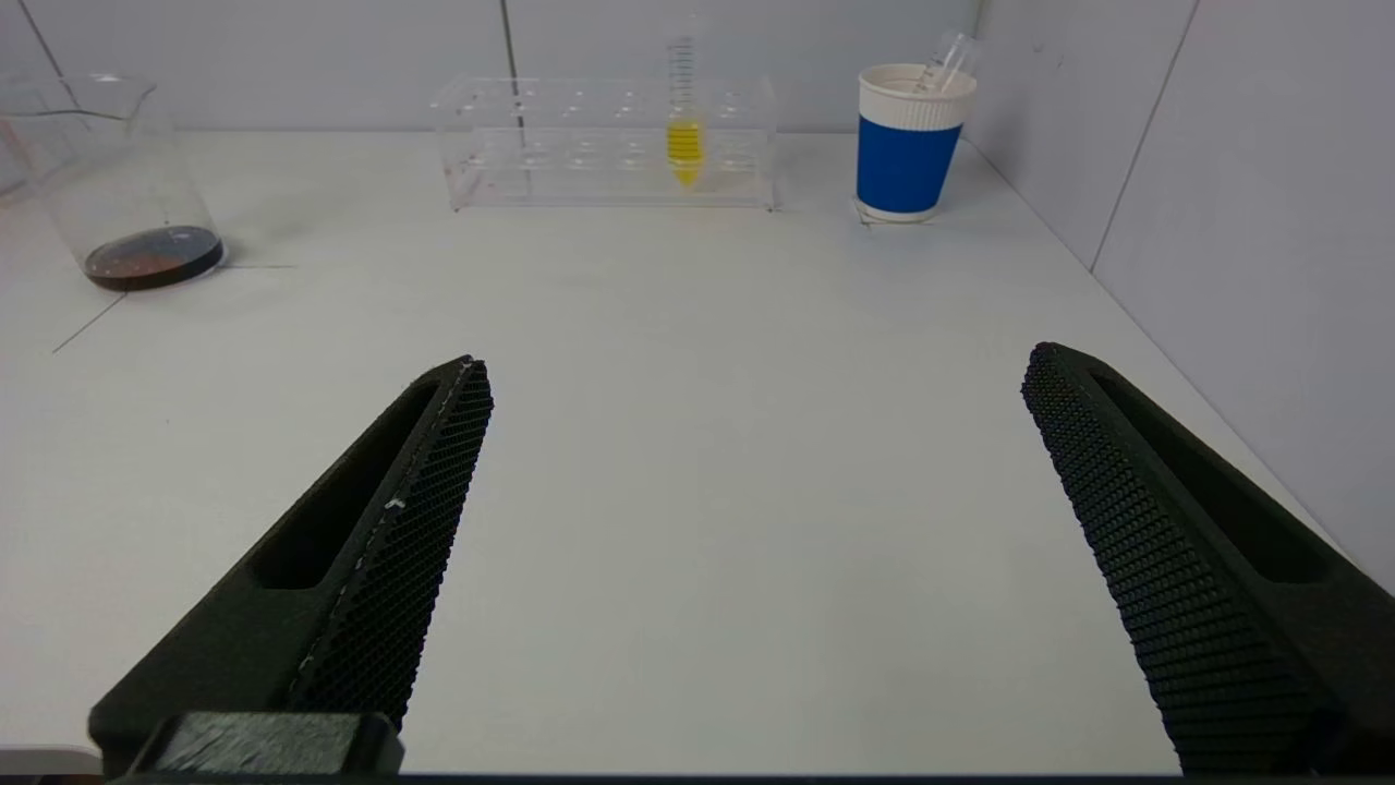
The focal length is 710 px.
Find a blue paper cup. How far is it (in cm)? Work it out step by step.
Pixel: (912, 121)
Opposite edges: (913, 221), (918, 64)
Apparent size = sqrt((918 - 913)**2 + (221 - 64)**2) = 157 px
Real size ~ 10.9 cm
Depth = focal length * real size / apparent size = 710 * 10.9 / 157 = 49.3 cm
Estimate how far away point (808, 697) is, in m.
0.227
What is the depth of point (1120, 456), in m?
0.095
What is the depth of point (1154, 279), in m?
0.389
